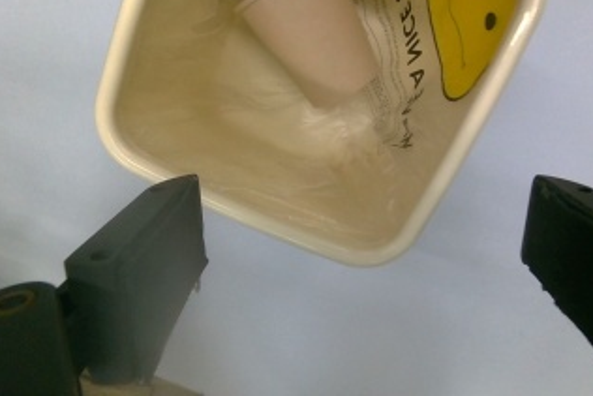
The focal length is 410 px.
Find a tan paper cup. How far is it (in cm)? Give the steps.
Pixel: (297, 12)
Endpoints: (280, 59), (355, 9)
Apparent size = sqrt((355 - 280)^2 + (59 - 9)^2) = 90 px
Real size ≈ 5.4 cm
Depth = focal length * real size / apparent size = 410 * 5.4 / 90 = 24.6 cm
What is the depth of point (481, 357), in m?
0.36
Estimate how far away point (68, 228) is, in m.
0.34
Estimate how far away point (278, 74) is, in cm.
30.8
